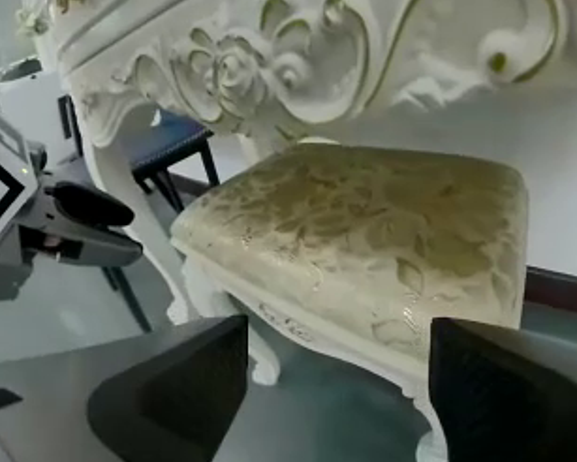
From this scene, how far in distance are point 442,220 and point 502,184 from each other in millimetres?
91

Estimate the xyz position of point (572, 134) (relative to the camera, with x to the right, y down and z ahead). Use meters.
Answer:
(0.460, -0.140, 0.304)

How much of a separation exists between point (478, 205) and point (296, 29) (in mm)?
203

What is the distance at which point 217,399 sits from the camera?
8.2cm

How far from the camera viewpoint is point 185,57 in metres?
0.14

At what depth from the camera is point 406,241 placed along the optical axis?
7.72 inches

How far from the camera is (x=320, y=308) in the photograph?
0.660ft

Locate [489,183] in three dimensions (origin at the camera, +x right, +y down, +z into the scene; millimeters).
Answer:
(190, -40, 225)

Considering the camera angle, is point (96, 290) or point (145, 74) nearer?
point (145, 74)

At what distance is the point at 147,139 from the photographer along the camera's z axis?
74.5 centimetres

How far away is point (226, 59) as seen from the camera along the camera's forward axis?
0.384 feet

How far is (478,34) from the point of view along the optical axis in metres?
0.05

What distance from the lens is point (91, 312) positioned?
2.848 feet

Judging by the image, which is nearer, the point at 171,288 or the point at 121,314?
the point at 171,288

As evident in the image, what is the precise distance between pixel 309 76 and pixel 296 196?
0.19 meters

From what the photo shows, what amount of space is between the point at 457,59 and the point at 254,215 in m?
0.24

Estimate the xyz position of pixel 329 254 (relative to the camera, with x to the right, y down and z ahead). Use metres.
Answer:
(0.030, 0.018, 0.211)

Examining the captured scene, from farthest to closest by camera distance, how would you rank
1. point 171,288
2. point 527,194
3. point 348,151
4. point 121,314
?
point 121,314 → point 171,288 → point 348,151 → point 527,194

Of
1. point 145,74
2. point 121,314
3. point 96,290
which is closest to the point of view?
point 145,74

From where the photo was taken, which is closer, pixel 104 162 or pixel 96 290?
pixel 104 162

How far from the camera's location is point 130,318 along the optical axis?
2.666 feet

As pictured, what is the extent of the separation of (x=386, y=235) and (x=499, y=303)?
9.2 centimetres

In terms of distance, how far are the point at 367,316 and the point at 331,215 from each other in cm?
9.8
